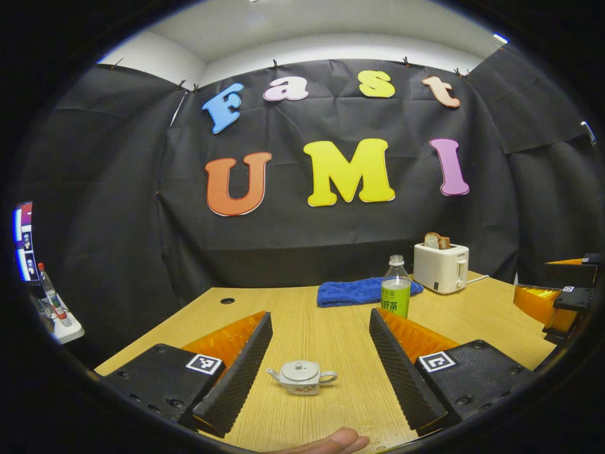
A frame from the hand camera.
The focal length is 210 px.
nearer item, the small lidded teapot at (300, 377) vs point (169, 309): small lidded teapot at (300, 377)
greater camera distance (point (445, 134), point (375, 351)): point (445, 134)
d(the small lidded teapot at (300, 377), point (178, 318)) (meters): 0.465
d_depth(point (373, 240), point (428, 366)) (meters): 0.626
point (439, 154) depth from viewpoint (meters): 0.647
